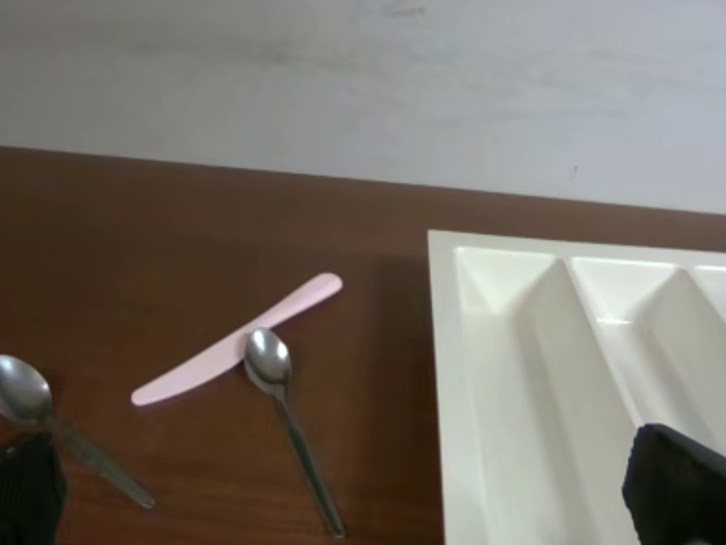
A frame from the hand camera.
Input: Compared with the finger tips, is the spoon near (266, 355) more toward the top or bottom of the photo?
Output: Top.
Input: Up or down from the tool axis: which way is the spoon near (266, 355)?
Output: Down.
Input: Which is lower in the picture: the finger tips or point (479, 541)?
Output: Point (479, 541).
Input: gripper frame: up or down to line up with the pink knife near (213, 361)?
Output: Down.
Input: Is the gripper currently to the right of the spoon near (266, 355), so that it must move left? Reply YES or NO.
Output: YES.
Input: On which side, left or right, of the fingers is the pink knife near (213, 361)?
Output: Left.
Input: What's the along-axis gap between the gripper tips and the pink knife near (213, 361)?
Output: 9.0 in.
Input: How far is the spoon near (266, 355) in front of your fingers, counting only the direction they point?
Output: 8.5 in.
